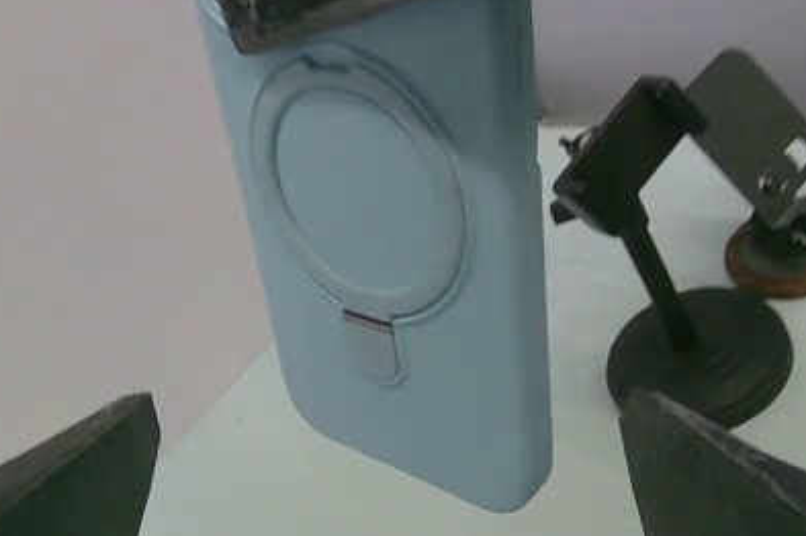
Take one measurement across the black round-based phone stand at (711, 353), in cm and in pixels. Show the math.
Real size ~ 11.1 cm
Opposite edges: (618, 336), (791, 369)
Apparent size = sqrt((791 - 618)**2 + (369 - 336)**2) = 176 px
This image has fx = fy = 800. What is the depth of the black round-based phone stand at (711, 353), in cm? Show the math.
Depth = focal length * real size / apparent size = 800 * 11.1 / 176 = 50.5 cm
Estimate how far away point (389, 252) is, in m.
0.166
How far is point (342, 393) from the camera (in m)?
0.201
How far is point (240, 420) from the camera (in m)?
0.725
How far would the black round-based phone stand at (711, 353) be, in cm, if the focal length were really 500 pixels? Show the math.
Depth = focal length * real size / apparent size = 500 * 11.1 / 176 = 31.5 cm
